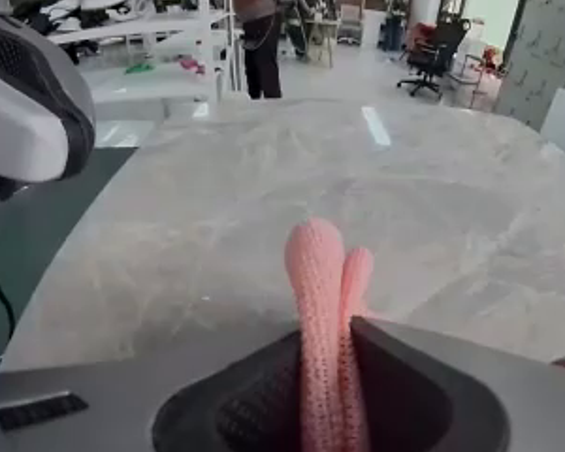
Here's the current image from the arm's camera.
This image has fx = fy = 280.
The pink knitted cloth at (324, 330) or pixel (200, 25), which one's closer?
The pink knitted cloth at (324, 330)
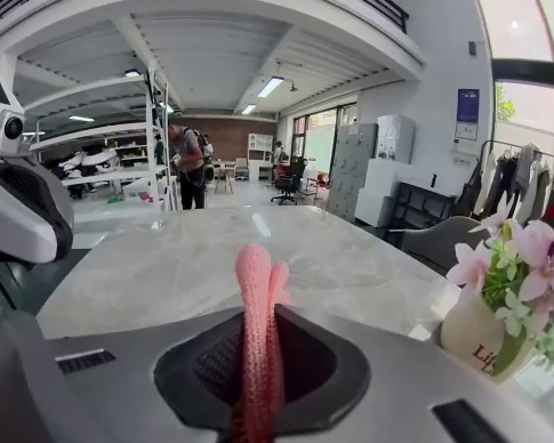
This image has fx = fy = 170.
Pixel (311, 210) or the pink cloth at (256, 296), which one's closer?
The pink cloth at (256, 296)
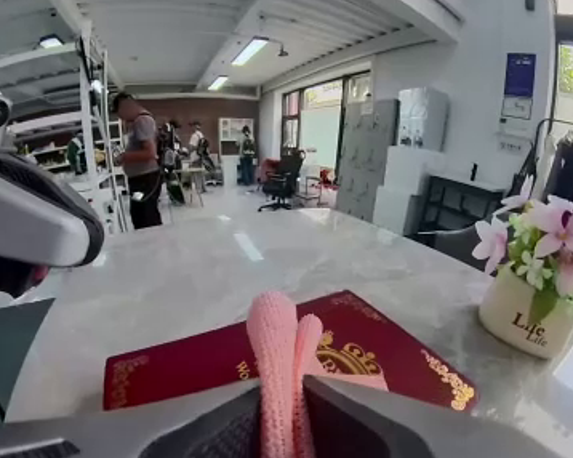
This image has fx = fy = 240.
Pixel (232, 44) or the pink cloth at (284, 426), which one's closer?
The pink cloth at (284, 426)
